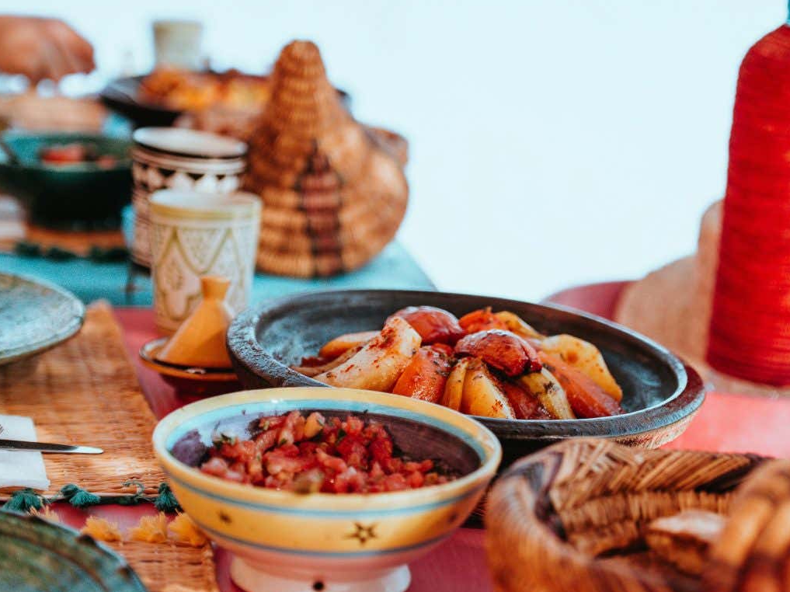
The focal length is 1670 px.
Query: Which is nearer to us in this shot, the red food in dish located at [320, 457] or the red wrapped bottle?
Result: the red food in dish
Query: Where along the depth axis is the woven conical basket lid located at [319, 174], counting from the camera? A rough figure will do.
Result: ~1.5 metres
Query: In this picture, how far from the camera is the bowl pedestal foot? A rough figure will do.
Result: ~0.8 metres
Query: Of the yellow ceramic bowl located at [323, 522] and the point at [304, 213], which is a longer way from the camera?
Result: the point at [304, 213]
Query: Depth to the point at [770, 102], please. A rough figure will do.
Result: ~1.2 metres
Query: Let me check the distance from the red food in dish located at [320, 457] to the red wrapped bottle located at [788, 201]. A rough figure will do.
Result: ~0.5 metres
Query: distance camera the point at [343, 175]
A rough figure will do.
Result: ~1.6 metres
